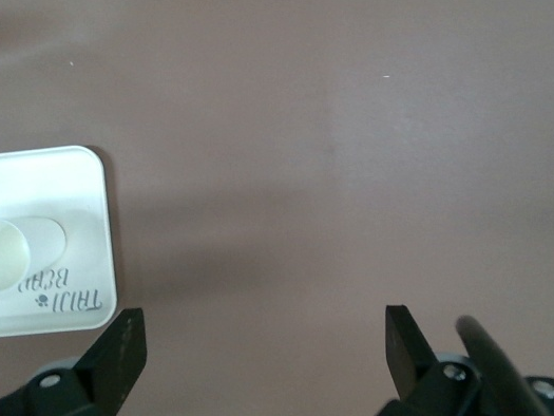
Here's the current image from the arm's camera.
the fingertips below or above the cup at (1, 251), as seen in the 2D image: Below
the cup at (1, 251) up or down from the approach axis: Down
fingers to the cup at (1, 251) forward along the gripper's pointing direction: 0.28m
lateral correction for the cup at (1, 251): Left 0.30m
